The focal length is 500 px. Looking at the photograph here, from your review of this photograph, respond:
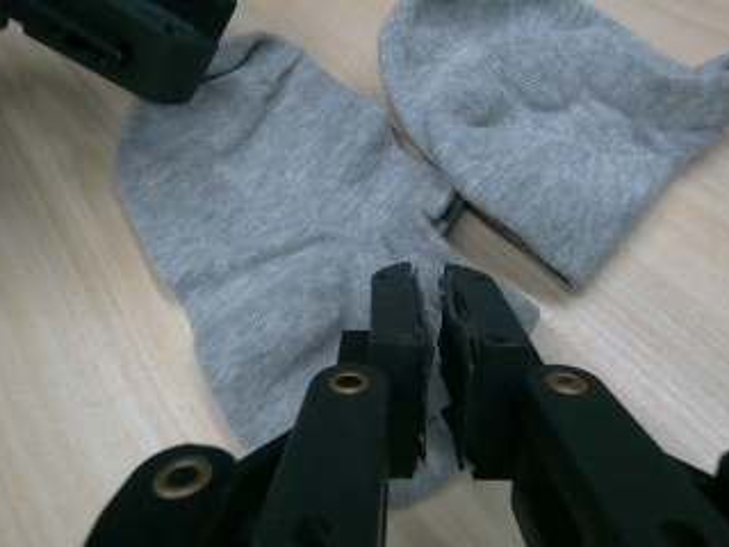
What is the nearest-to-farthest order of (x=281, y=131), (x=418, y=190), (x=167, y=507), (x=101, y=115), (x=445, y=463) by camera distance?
(x=167, y=507) → (x=445, y=463) → (x=418, y=190) → (x=281, y=131) → (x=101, y=115)

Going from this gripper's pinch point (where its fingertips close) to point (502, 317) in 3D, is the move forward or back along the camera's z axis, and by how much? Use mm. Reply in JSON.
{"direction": "back", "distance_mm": 34}

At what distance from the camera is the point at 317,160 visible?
0.462 feet

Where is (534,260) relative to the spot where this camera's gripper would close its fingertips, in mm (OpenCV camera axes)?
(32, -12, 18)

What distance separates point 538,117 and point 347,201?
62mm

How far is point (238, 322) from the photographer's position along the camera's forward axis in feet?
0.367

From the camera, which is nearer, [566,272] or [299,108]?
[566,272]

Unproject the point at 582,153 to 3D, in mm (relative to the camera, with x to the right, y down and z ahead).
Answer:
(58, -32, 130)

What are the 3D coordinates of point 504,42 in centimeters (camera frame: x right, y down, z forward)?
(4.2, -6.9, 14.6)

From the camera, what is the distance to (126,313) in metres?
0.138

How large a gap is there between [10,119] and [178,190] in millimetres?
80

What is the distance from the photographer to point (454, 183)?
118mm

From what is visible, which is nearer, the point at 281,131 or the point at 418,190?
the point at 418,190

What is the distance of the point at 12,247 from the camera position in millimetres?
153

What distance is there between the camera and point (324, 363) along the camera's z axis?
10.5 cm

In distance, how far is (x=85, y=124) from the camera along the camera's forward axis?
173 millimetres

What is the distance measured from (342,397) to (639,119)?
0.117 m

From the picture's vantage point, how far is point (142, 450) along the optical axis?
0.399ft

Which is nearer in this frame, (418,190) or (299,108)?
(418,190)

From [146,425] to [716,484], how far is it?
118 millimetres

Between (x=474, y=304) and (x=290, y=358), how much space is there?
4.3cm

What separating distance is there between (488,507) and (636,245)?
77mm

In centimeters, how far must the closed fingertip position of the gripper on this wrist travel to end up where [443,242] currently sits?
1.7

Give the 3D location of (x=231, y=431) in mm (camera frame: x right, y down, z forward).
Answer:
(-28, 33, 104)

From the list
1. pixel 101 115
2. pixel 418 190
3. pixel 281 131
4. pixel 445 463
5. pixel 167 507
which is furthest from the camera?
pixel 101 115

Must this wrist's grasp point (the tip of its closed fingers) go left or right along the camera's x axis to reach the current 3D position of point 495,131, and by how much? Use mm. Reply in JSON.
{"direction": "right", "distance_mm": 23}

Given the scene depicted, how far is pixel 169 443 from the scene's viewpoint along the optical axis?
12.1 centimetres
